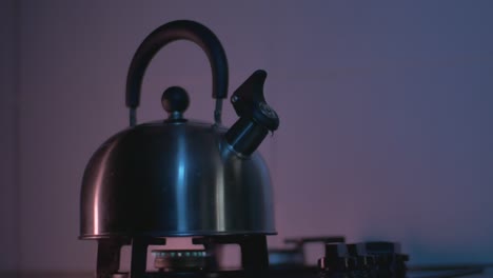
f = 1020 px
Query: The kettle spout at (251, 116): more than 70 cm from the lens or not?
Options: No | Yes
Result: Yes
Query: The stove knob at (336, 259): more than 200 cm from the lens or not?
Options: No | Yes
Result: No
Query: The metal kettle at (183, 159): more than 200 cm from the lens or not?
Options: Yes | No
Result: No
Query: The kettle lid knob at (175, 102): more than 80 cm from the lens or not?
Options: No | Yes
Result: Yes
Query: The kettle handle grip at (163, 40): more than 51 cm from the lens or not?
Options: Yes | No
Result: Yes
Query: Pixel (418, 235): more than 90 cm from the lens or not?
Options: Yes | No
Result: Yes
